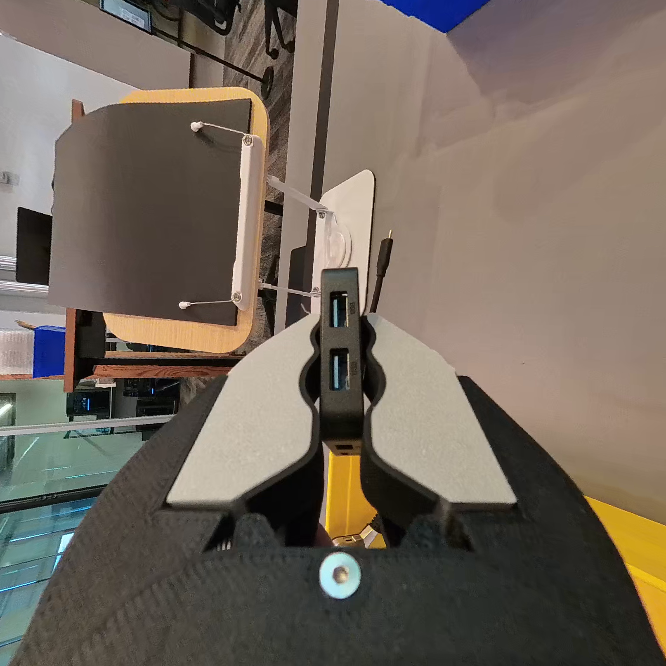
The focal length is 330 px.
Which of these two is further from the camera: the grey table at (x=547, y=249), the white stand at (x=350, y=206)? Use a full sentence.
Given the grey table at (x=547, y=249) and the white stand at (x=350, y=206), the farther one from the lens is the white stand.

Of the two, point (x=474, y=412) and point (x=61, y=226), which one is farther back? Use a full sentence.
As for point (x=474, y=412) and point (x=61, y=226), the farther away is point (x=61, y=226).

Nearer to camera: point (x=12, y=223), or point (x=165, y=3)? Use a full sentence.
In the depth comparison of point (x=12, y=223) and point (x=165, y=3), the closer one is point (x=165, y=3).

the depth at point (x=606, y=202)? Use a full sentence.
The camera is separated from point (x=606, y=202) by 24.3 cm.

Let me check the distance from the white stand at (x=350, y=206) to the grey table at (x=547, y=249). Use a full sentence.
The real-world distance between the white stand at (x=350, y=206) and the grey table at (x=547, y=249) is approximately 32.4 cm.

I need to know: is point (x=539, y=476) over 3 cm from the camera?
yes

